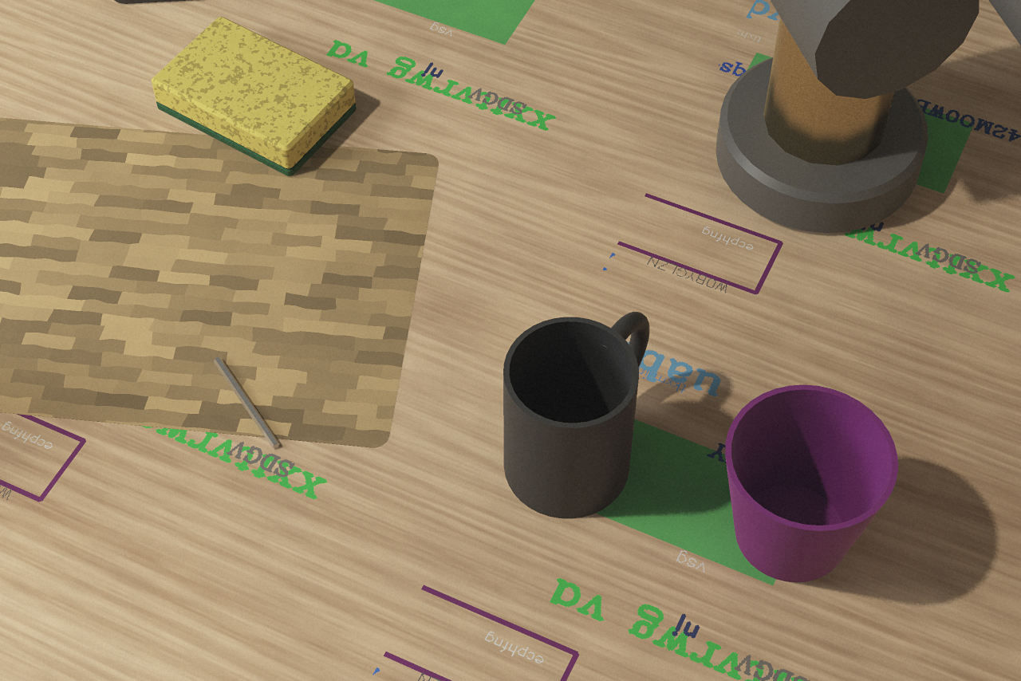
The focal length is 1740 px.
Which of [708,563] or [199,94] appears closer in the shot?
[708,563]

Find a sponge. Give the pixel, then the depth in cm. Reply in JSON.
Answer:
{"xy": [254, 95], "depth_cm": 107.3}

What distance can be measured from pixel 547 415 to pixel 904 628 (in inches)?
8.75

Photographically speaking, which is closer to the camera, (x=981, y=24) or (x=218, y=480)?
(x=218, y=480)

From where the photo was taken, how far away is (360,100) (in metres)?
1.106

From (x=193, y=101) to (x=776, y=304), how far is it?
1.237 ft

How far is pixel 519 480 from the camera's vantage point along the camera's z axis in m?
0.917

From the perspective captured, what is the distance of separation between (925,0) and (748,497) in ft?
0.924

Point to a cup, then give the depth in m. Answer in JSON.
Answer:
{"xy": [806, 478], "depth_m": 0.929}

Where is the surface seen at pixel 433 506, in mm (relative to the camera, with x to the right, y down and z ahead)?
(-41, 89, 931)

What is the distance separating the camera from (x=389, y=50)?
1133mm

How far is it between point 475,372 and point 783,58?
0.250 m

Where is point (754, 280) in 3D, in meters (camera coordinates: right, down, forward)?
(0.143, -0.035, 1.021)

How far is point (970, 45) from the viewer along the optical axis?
1.136 meters

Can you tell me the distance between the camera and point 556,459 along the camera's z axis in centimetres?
88.0

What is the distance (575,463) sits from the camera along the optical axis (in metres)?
0.882

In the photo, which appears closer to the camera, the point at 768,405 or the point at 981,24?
the point at 768,405

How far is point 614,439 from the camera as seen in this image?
879 millimetres

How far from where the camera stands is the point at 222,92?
3.525ft
